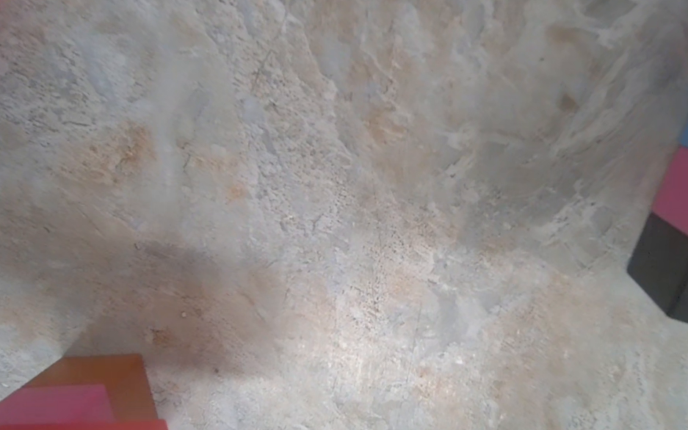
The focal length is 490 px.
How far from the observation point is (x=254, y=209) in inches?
6.54

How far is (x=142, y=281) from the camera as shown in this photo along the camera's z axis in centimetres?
18.1

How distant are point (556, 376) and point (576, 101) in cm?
8.5

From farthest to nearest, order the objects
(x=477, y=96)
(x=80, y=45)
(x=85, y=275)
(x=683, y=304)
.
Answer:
(x=85, y=275) > (x=80, y=45) > (x=477, y=96) > (x=683, y=304)

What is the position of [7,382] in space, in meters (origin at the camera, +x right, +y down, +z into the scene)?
(-0.124, 0.059, 0.204)

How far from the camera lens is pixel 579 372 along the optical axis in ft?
0.511

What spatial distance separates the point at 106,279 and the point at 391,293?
9.9cm

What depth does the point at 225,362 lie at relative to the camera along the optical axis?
0.600ft

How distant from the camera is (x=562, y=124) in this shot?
0.139 meters

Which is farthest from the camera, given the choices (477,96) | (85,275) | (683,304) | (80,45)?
(85,275)

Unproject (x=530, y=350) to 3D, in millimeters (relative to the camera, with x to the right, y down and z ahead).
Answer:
(63, 43, 157)

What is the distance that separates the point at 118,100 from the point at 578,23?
140mm

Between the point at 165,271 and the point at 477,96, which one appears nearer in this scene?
the point at 477,96

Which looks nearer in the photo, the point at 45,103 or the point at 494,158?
the point at 494,158

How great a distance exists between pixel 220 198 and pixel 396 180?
0.189 feet

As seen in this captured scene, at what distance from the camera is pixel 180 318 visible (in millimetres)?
182

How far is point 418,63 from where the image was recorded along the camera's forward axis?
14.4 cm

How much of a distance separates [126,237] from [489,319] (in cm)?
12.4

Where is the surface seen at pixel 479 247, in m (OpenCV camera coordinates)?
(0.044, 0.010, 0.153)

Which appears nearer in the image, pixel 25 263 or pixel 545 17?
pixel 545 17

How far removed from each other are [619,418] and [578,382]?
0.019 meters

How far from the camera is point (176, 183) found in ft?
0.557

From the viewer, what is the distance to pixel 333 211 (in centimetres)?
16.1
